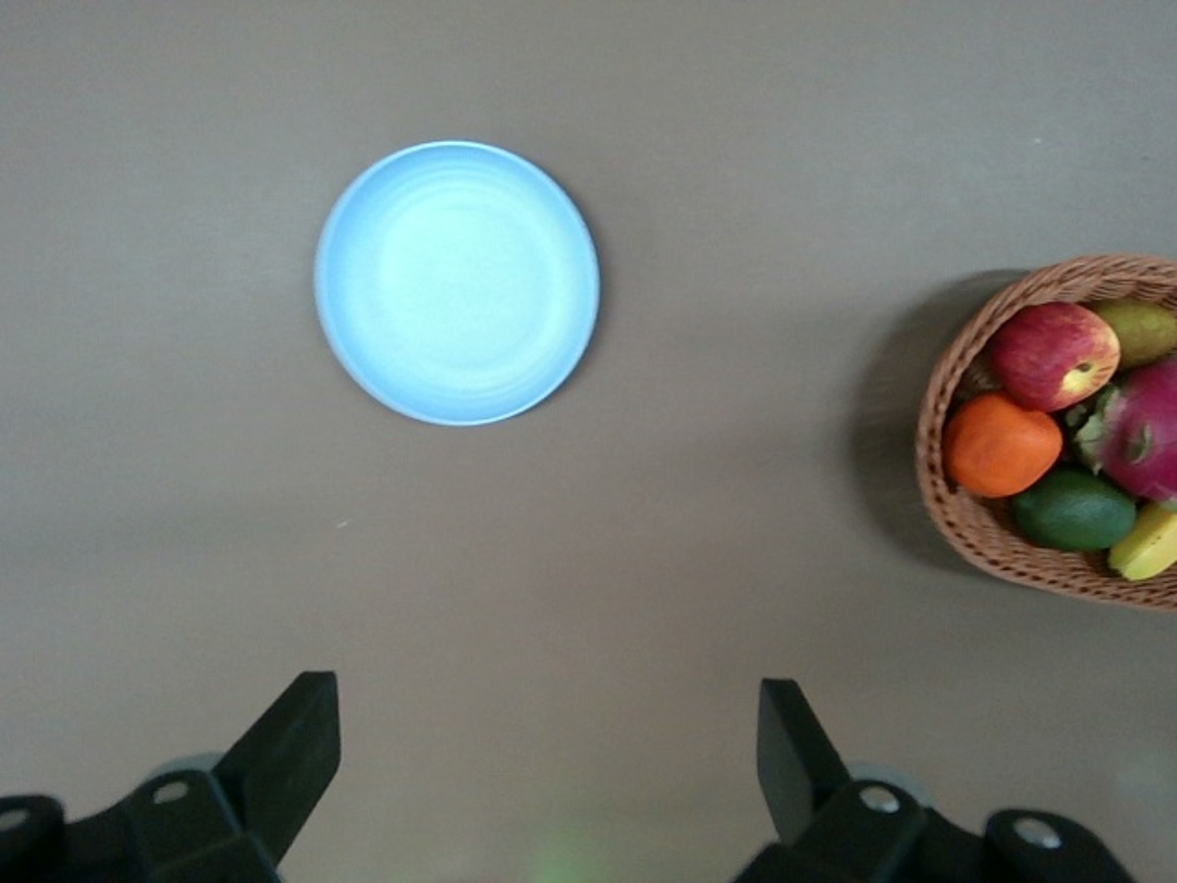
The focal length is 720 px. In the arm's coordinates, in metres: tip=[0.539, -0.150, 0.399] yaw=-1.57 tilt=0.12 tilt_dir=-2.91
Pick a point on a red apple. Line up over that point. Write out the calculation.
Red apple: at (1056, 350)
Going straight down, the gripper lands at: (567, 427)
Gap right in the image ~ 0.321 m
Gap up in the image ~ 0.060 m
Image right, in the arm's axes = (cos(yaw), sin(yaw)) = (cos(-1.57), sin(-1.57)) = (0.001, -1.000)
Image up, in the arm's axes = (-sin(yaw), cos(yaw)) = (1.000, 0.001)
Move = gap right * image right + gap up * image up = 0.321 * (0.001, -1.000) + 0.060 * (1.000, 0.001) = (0.060, -0.321) m
Target = tip + move = (0.539, -0.150) + (0.060, -0.321) = (0.599, -0.471) m
Distance to move = sqrt(0.060**2 + (-0.321)**2) = 0.327 m
Already lined up (within 0.02 m)? 0.327 >= 0.02, so no
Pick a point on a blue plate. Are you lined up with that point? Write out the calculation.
Blue plate: at (455, 267)
Going straight down, the gripper lands at: (567, 427)
Gap right in the image ~ -0.079 m
Gap up in the image ~ 0.122 m
Image right, in the arm's axes = (cos(yaw), sin(yaw)) = (cos(-1.57), sin(-1.57)) = (0.001, -1.000)
Image up, in the arm's axes = (-sin(yaw), cos(yaw)) = (1.000, 0.001)
Move = gap right * image right + gap up * image up = -0.079 * (0.001, -1.000) + 0.122 * (1.000, 0.001) = (0.122, 0.079) m
Target = tip + move = (0.539, -0.150) + (0.122, 0.079) = (0.661, -0.071) m
Distance to move = sqrt(0.122**2 + 0.079**2) = 0.145 m
Lined up (within 0.02 m)? 0.145 >= 0.02, so no
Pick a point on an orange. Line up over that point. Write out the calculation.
Orange: at (1003, 446)
Going straight down, the gripper lands at: (567, 427)
Gap right in the image ~ 0.302 m
Gap up in the image ~ -0.007 m
Image right, in the arm's axes = (cos(yaw), sin(yaw)) = (cos(-1.57), sin(-1.57)) = (0.001, -1.000)
Image up, in the arm's axes = (-sin(yaw), cos(yaw)) = (1.000, 0.001)
Move = gap right * image right + gap up * image up = 0.302 * (0.001, -1.000) + (-0.007) * (1.000, 0.001) = (-0.007, -0.302) m
Target = tip + move = (0.539, -0.150) + (-0.007, -0.302) = (0.532, -0.452) m
Distance to move = sqrt((-0.007)**2 + (-0.302)**2) = 0.302 m
Already lined up (within 0.02 m)? 0.302 >= 0.02, so no
